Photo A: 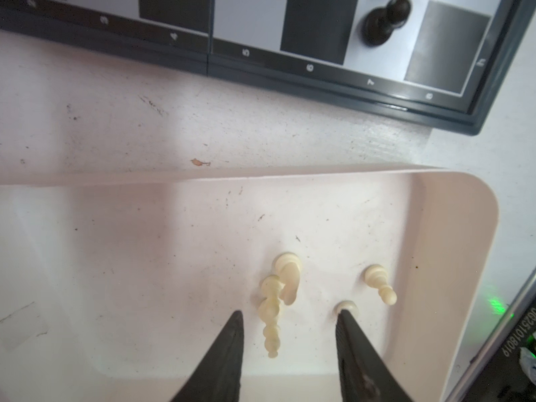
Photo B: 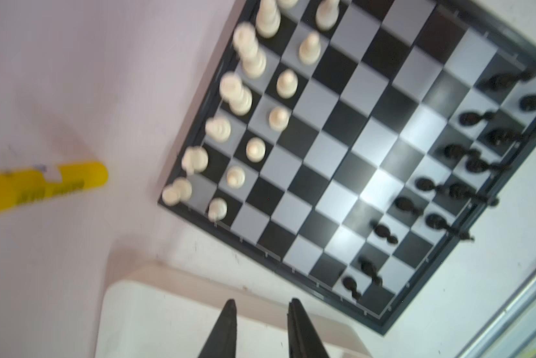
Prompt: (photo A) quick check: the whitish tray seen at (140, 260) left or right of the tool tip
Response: From what I can see, left.

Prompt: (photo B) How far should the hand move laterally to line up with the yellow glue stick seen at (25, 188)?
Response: 6.1 inches left.

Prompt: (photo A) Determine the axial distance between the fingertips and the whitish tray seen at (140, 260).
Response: Something like 2.2 inches.

